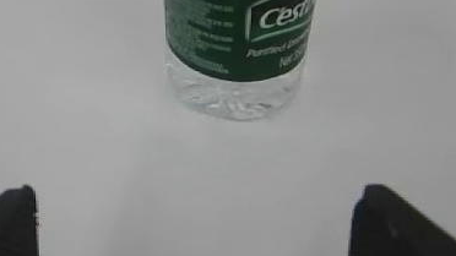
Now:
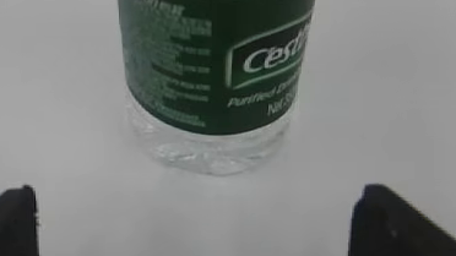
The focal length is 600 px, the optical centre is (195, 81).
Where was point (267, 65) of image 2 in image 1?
[279, 23]
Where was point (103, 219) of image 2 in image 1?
[144, 149]
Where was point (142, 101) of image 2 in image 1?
[179, 53]
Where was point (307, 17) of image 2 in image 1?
out of view
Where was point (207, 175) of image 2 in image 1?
[229, 120]
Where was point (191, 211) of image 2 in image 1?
[215, 145]
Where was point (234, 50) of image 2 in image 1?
[253, 8]
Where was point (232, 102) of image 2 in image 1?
[250, 53]
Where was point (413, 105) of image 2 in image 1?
[407, 72]
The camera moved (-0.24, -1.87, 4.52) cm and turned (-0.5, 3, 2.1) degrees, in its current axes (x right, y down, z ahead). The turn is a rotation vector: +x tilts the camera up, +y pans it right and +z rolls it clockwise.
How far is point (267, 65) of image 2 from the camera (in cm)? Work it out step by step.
Same point in image 1: (279, 23)
Lens distortion: small
Corrected for the turn = (279, 23) rotated by (0.5, -3, -2.1) degrees = (245, 16)
Disparity in y = 16 − 65 = -49 px
Pixels from centre = 16 − 81 = -65 px
Depth = (focal length × move down − pixels from centre × move ahead) ÷ disparity = (600 × (-1.87) − (-65) × 4.52) ÷ (-49) = (-1122 − (-293.8)) ÷ (-49) = -828.2 ÷ (-49) = 16.9 cm
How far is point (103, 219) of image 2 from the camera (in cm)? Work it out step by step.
Same point in image 1: (144, 149)
Lens distortion: small
Corrected for the turn = (144, 149) rotated by (0.5, -3, -2.1) degrees = (115, 146)
Disparity in y = 146 − 219 = -73 px
Pixels from centre = 146 − 81 = 65 px
Depth = (focal length × move down − pixels from centre × move ahead) ÷ disparity = (600 × (-1.87) − 65 × 4.52) ÷ (-73) = (-1122 − 293.8) ÷ (-73) = -1415.8 ÷ (-73) = 19.4 cm
